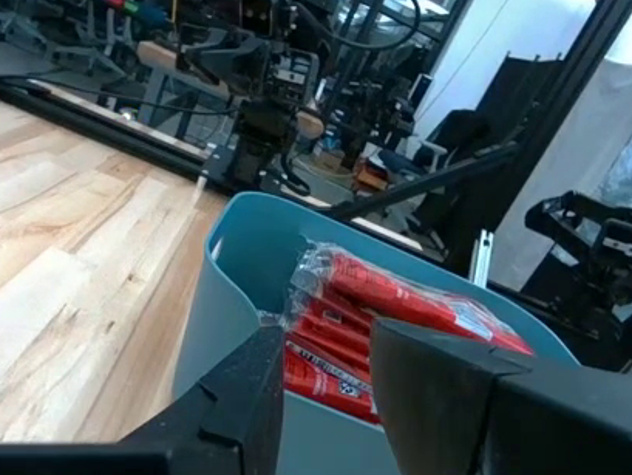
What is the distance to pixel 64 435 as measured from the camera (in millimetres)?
264

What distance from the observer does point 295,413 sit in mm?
285

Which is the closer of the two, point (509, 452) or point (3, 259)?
point (509, 452)

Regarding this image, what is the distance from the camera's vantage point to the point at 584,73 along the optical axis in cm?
73.9

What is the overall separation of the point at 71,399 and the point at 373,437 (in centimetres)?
18.2

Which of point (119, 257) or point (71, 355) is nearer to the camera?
point (71, 355)

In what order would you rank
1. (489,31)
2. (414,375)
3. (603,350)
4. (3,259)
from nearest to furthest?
(414,375)
(3,259)
(603,350)
(489,31)

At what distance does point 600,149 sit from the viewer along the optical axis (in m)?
2.273

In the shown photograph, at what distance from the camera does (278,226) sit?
41.9 cm

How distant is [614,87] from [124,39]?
3.118 metres

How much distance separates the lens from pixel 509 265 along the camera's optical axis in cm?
107.5

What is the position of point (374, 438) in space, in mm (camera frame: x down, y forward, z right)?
(116, 287, 33)

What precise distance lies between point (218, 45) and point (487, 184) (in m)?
0.474

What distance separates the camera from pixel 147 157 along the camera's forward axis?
76.6 centimetres

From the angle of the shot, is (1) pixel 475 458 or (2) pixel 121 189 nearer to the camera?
(1) pixel 475 458

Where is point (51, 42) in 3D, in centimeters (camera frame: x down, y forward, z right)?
(-147.9, 368.7, -200.7)

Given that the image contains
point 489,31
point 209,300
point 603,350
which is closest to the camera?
point 209,300

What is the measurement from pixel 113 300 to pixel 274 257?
0.141 metres

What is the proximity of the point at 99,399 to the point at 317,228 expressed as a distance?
21.6 centimetres

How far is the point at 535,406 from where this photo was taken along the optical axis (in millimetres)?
51

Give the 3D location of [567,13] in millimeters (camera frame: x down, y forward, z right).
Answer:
(-1270, 2990, 1422)

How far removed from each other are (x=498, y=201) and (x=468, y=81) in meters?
2.617

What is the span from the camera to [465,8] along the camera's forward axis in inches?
123.42
